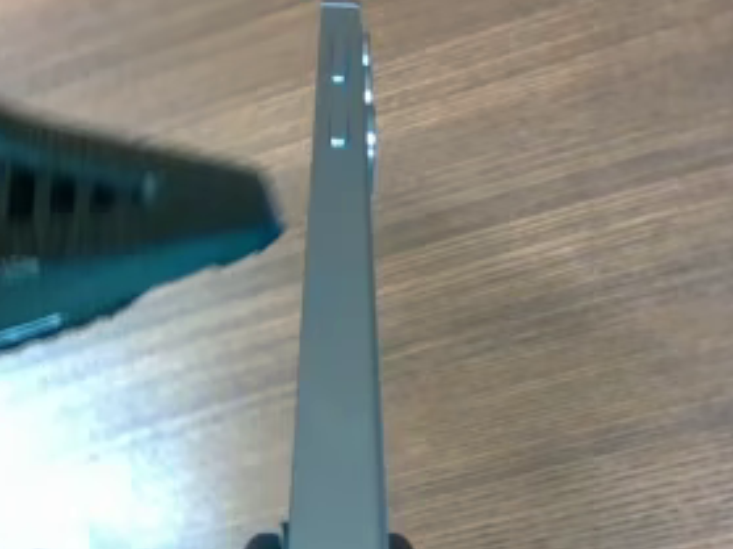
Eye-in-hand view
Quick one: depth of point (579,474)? 33.2 centimetres
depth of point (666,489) 32.5 centimetres
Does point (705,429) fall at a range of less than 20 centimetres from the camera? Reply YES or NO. NO
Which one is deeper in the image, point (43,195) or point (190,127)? point (190,127)
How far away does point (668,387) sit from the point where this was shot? 33.5 centimetres
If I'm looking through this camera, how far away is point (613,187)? 36.2 centimetres
